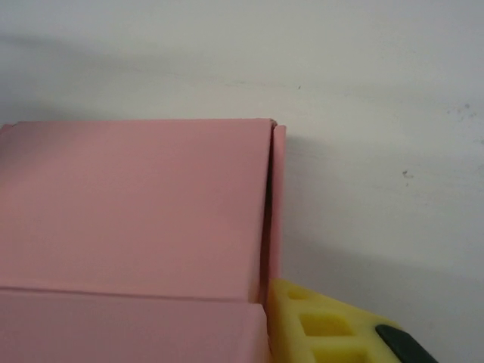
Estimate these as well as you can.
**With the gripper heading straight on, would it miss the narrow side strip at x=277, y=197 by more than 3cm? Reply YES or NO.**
NO

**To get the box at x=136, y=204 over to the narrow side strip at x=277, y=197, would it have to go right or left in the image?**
right

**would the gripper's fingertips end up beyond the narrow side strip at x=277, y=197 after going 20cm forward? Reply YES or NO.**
YES

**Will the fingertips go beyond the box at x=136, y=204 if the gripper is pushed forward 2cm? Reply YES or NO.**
NO

